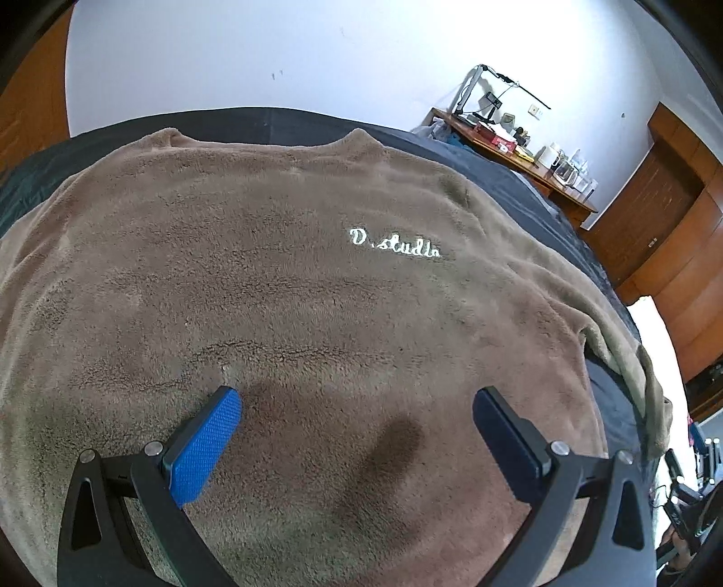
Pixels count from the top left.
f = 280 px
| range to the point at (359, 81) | 1196 mm |
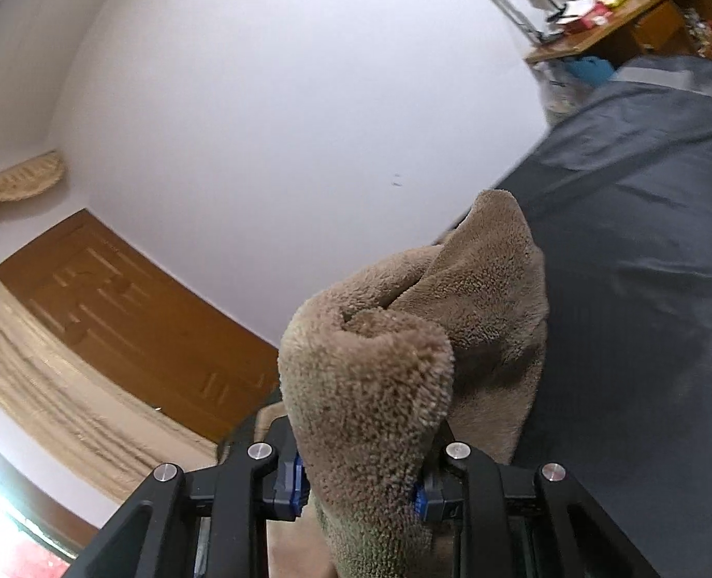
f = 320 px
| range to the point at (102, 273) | 1274 mm |
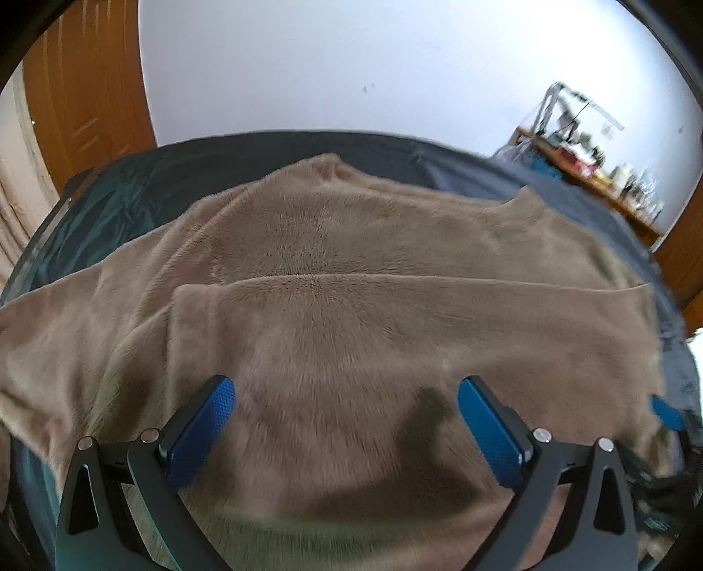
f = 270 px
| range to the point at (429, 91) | 1083 mm |
